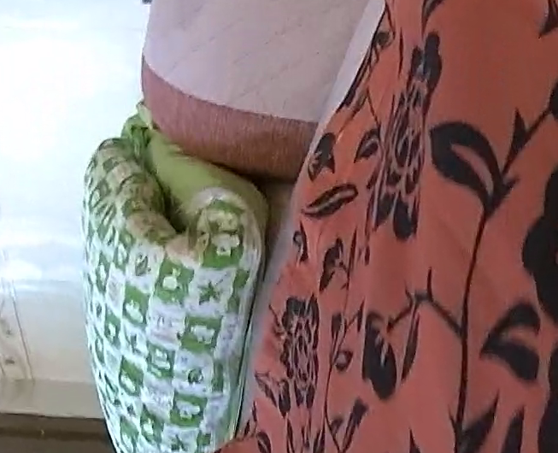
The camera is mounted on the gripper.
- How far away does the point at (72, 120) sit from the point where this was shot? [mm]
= 867
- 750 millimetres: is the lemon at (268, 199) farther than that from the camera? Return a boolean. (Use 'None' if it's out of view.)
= None
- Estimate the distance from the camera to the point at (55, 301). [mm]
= 1116
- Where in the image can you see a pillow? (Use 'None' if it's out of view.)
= (164, 332)
